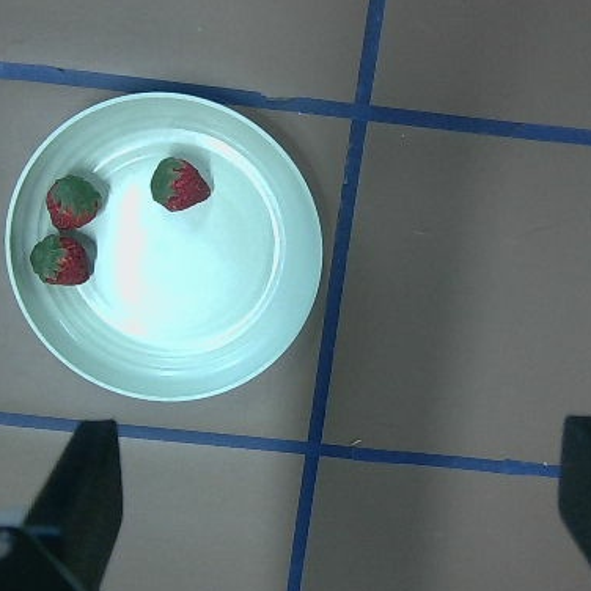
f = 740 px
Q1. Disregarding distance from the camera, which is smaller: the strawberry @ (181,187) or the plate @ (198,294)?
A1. the strawberry

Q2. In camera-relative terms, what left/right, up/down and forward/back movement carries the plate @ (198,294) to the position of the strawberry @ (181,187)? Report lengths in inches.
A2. left by 0.2 inches / up by 2.6 inches / back by 1.6 inches

